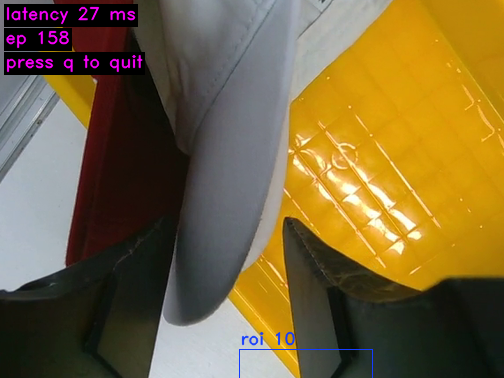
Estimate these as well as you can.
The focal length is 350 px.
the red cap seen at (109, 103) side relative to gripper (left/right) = left
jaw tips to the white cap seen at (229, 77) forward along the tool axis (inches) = 0.8
